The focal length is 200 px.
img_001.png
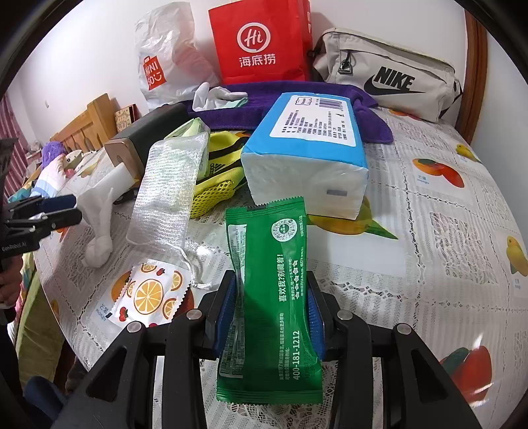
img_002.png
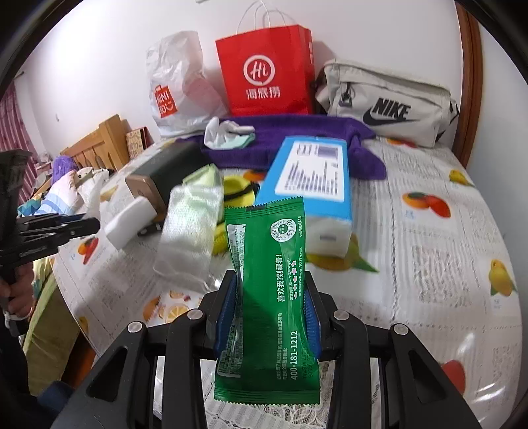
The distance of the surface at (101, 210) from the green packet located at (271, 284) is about 41.9 cm.
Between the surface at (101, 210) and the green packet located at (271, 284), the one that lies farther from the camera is the surface at (101, 210).
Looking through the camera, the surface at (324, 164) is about 20.9 cm away.
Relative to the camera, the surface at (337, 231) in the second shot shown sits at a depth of 16.7 cm.
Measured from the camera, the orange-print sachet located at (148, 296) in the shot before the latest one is 12.2 cm away.
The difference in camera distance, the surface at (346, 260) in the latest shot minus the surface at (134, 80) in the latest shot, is -40.4 cm.
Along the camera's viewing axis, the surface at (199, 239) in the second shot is 19.3 cm out.
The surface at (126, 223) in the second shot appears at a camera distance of 23.1 cm.
